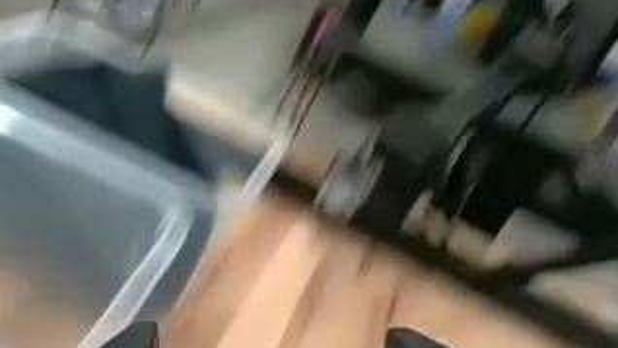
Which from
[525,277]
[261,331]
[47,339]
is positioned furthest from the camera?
[525,277]

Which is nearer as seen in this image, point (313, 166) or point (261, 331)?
point (261, 331)

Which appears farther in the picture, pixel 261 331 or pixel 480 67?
pixel 480 67

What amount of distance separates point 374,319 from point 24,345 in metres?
0.34

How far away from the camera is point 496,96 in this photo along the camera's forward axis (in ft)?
2.43

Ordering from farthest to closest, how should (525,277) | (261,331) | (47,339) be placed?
(525,277)
(261,331)
(47,339)

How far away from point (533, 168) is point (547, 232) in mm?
97

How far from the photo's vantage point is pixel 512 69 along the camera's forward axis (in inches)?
31.08

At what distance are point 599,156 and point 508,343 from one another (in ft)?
1.47

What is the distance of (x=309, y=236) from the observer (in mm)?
688

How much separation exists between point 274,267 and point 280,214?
0.327 feet

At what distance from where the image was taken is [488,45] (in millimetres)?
822

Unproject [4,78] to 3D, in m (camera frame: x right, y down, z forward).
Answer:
(-0.247, -0.078, 0.492)

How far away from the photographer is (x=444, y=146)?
0.71m

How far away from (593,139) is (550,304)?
0.52 metres

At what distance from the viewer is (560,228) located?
3.079 feet

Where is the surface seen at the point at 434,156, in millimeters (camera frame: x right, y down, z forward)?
(133, -17, 716)

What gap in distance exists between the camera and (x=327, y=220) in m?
0.73

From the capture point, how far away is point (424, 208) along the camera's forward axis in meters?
0.79

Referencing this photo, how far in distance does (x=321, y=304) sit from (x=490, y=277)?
0.23 meters

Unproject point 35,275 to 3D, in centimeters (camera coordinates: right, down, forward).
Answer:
(-19.9, 7.3, 43.1)

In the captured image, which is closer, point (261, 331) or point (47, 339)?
point (47, 339)

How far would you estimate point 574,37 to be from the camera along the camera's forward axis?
88.0 centimetres
